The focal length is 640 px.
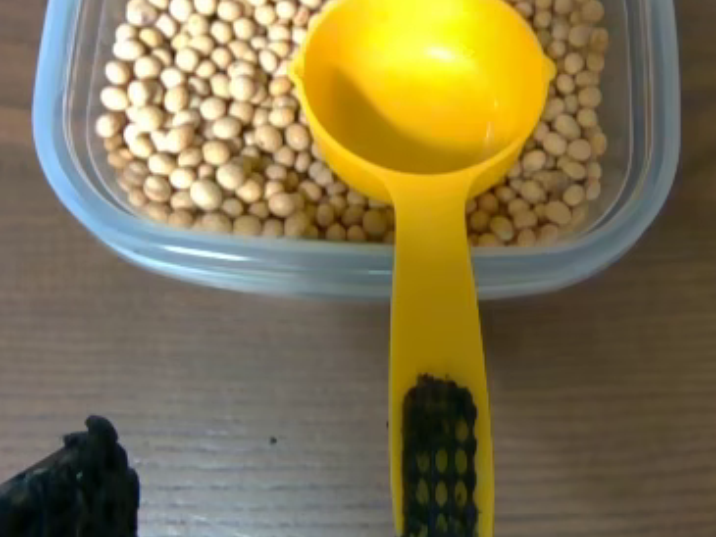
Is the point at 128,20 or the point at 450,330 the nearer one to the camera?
the point at 450,330

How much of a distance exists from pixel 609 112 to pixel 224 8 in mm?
114

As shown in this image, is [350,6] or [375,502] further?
[375,502]

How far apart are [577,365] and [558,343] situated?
0.010 metres

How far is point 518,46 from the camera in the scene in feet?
0.557

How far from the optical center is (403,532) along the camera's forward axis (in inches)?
5.24

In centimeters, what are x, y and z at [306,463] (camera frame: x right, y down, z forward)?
(-1.6, 6.5, 21.9)

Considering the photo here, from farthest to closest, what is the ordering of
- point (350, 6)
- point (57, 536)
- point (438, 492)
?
1. point (350, 6)
2. point (438, 492)
3. point (57, 536)

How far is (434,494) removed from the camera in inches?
5.27

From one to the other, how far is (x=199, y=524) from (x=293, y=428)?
1.65 inches

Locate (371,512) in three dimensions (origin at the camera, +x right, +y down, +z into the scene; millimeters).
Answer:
(5, 81, 216)

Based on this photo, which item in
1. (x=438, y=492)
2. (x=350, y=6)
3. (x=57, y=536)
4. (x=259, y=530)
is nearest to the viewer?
(x=57, y=536)

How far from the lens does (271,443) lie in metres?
0.220

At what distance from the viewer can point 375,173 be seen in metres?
0.155

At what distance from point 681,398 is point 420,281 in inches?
5.14

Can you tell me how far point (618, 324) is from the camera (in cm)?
22.2

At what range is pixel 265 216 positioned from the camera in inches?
6.86

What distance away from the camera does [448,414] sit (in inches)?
5.43

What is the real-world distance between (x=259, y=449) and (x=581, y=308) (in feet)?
0.399

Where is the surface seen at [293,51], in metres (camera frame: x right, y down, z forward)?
(-0.018, -0.063, 0.184)

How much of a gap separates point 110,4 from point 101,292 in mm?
99

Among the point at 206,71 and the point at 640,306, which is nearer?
the point at 206,71

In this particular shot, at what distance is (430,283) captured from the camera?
0.146 m
